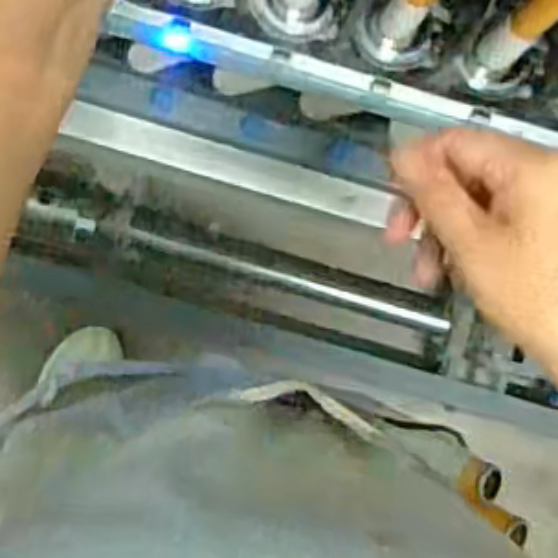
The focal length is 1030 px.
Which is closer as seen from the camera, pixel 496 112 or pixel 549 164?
pixel 549 164

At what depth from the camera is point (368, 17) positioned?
2.233ft

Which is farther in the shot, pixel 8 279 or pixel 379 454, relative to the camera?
pixel 8 279

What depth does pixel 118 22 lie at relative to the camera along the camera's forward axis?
2.185 ft

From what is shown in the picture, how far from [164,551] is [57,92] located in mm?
200

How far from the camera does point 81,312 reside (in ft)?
4.432

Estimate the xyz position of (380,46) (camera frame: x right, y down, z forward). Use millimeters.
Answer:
(70, -159, 696)

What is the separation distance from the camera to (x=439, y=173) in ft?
1.409

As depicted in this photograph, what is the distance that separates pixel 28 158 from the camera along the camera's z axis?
412 mm

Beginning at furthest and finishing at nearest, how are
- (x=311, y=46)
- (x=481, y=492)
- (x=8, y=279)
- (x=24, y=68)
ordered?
(x=8, y=279) → (x=311, y=46) → (x=481, y=492) → (x=24, y=68)

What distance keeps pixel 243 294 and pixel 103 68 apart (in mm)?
607

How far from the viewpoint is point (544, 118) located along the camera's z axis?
2.270 feet

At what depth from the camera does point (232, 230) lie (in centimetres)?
142.8

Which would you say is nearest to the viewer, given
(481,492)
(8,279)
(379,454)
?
(379,454)

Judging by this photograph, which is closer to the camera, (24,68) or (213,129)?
(24,68)

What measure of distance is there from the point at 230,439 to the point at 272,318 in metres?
0.931

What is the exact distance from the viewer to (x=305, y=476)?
0.405m

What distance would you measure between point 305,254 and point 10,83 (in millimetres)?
1057

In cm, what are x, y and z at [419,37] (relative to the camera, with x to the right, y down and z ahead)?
(9.5, -16.3, 69.1)

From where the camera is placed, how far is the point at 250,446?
42.8 centimetres

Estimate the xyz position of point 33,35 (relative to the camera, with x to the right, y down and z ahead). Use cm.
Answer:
(-9.7, -9.6, 39.9)

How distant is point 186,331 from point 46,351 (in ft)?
0.607

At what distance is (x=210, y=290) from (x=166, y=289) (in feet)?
0.190
